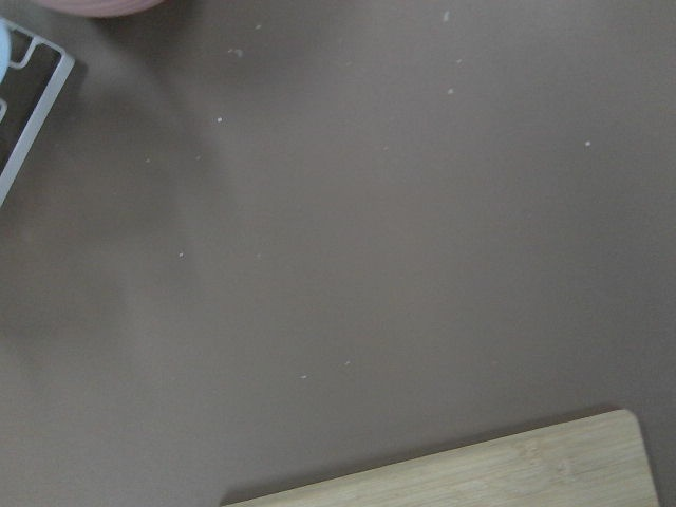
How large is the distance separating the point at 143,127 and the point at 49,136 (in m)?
0.07

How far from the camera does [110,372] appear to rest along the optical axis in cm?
37.9

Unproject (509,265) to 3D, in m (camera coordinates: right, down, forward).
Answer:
(0.133, 0.007, 0.381)

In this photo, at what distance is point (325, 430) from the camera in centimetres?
38.0

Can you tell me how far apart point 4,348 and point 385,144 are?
334mm

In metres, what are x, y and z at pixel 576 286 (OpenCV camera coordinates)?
(0.184, 0.024, 0.381)

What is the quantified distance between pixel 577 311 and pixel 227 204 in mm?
283

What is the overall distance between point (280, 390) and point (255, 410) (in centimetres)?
2.5

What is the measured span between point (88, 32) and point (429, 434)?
16.09 inches

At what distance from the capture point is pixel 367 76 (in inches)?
14.98

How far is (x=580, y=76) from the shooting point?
38.1 cm

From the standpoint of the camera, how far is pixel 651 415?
1.249 ft

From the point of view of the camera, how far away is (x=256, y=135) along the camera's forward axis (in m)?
0.38

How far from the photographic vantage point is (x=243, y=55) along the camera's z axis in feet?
1.25

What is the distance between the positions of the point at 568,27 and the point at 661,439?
329 millimetres

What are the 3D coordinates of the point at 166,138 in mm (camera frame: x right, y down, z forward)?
(-133, -91, 380)

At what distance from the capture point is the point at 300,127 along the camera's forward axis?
380mm

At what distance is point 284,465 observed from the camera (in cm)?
37.9
